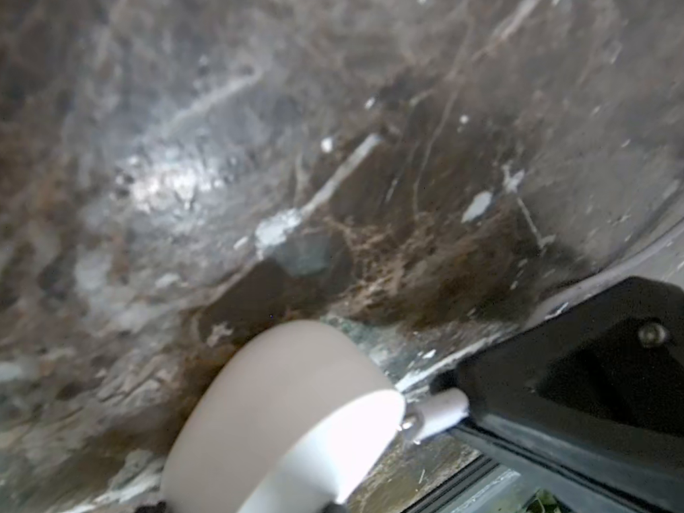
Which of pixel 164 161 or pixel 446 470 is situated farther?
pixel 446 470

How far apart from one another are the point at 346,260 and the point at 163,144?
5.1 cm

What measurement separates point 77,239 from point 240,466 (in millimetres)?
45

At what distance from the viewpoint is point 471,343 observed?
0.18 metres

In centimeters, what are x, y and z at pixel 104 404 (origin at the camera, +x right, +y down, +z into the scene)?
(-4.3, 2.5, 7.4)

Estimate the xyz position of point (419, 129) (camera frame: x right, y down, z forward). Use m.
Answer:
(0.013, -0.022, 0.093)

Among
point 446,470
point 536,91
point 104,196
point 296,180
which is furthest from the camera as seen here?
point 446,470

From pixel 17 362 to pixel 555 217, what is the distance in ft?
0.51

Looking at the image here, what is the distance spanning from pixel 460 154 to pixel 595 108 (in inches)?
2.02

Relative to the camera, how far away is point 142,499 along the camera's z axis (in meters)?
0.10

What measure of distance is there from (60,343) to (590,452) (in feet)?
0.40

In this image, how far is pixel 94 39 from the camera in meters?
0.05

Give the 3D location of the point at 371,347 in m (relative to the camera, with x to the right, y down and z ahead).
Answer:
(0.007, 0.024, 0.132)

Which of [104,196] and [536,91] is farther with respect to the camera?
[536,91]

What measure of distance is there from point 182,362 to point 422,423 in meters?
0.06

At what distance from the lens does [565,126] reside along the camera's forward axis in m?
0.13

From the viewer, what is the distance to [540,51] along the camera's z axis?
4.14 inches

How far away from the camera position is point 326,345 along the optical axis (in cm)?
8.9

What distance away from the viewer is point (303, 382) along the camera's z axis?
81mm

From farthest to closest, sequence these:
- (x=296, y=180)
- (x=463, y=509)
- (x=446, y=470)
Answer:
(x=463, y=509) > (x=446, y=470) > (x=296, y=180)

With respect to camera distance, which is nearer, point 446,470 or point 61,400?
point 61,400

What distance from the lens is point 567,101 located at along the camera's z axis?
0.12 metres

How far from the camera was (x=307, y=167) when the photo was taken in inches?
3.07
